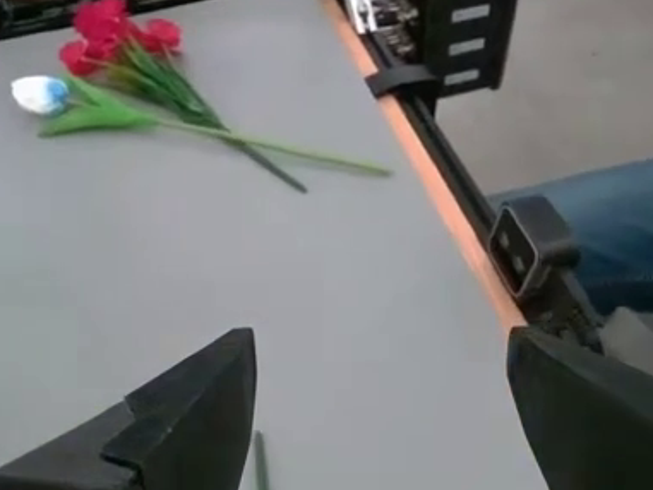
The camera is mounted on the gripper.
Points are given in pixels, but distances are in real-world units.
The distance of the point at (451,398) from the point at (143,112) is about fourteen inches.
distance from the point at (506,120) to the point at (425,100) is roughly fifty-six inches
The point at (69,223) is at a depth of sixteen inches.
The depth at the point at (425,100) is twenty inches.
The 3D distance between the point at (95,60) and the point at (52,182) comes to six inches.
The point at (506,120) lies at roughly seventy-one inches from the camera.
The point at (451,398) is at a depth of twelve inches.
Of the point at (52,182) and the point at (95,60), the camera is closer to the point at (52,182).
